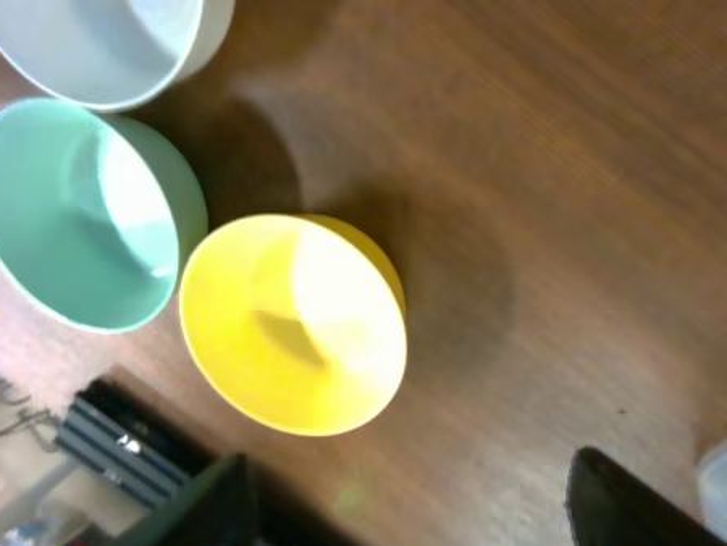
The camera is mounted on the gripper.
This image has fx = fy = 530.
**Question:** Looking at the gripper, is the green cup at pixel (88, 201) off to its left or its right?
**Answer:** left

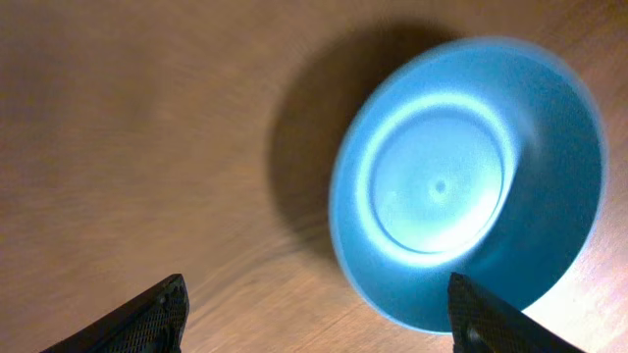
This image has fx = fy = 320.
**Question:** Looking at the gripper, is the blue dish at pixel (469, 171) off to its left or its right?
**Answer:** right

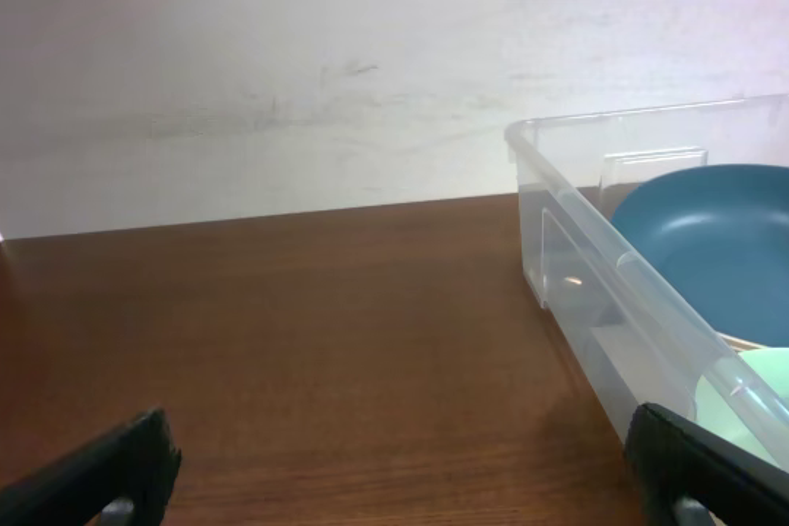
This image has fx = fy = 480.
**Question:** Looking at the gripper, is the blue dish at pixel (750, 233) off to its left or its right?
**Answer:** right

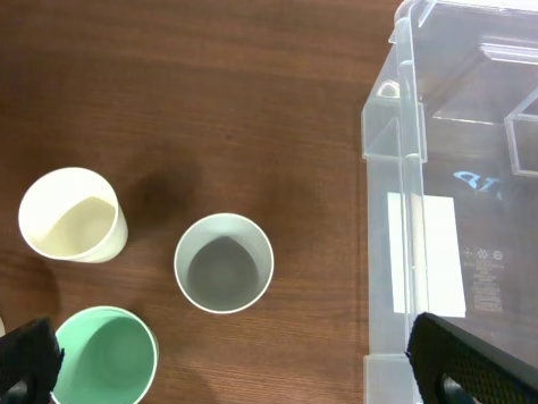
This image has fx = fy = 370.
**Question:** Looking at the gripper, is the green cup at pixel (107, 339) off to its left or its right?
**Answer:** left

